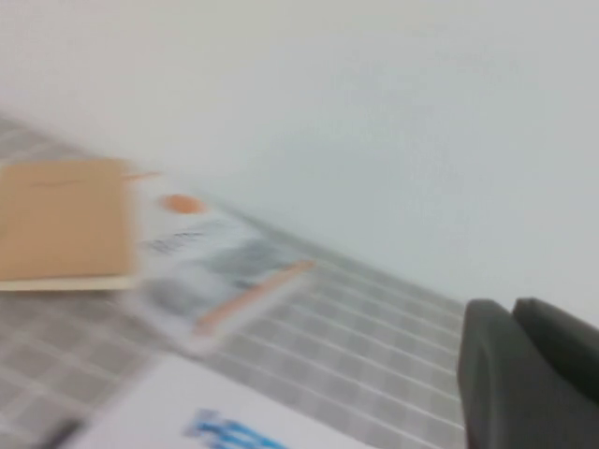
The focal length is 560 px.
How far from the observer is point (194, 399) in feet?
1.475

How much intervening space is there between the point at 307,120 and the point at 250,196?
0.434 feet

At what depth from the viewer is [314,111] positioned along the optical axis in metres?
0.674

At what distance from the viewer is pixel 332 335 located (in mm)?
596

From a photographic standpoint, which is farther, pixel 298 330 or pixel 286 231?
pixel 286 231

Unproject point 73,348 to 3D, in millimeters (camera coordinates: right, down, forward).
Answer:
(-184, 99, 480)

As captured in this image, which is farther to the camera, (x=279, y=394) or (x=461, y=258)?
(x=461, y=258)

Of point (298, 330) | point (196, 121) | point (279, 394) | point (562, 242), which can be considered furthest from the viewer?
point (196, 121)

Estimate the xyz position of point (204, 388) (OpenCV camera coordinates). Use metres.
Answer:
(-0.071, 0.129, 0.462)

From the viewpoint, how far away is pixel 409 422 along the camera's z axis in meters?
0.510

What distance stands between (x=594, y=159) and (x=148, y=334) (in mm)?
484

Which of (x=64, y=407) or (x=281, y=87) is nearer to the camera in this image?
(x=64, y=407)

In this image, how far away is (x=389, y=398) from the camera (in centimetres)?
53.0

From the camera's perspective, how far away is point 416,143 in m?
0.649

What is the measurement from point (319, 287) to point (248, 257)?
94 mm

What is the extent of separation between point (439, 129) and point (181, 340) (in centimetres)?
36.0

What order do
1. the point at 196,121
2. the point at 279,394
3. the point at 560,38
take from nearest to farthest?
the point at 279,394 → the point at 560,38 → the point at 196,121

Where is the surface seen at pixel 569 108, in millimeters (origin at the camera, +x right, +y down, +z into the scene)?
(283, -126, 583)

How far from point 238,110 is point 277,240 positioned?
171 millimetres

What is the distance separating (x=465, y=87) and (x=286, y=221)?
27.3 centimetres

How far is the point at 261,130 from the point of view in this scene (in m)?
0.707

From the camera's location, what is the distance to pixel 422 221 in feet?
2.242

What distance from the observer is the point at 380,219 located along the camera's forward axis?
2.299 feet
